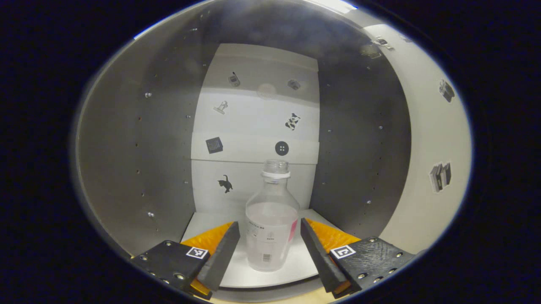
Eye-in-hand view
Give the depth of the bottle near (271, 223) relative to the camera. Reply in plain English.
I'd say 4.8 inches.
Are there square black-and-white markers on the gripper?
Yes, there is one on each side of the gripper.
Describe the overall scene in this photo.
A fisheye view looks into an enclosure with dark grey and pale panels, some decorated with small dark pictures. A clear container stands on a white surface in the middle. Two gripper fingers with orange parts reach in from the lower left and lower right.
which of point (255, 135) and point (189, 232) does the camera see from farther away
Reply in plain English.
Point (255, 135) is further away.
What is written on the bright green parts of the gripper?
The coloured parts are orange, not green.
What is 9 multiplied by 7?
Nine multiplied by seven is 63.
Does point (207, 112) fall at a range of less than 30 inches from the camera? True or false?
True.
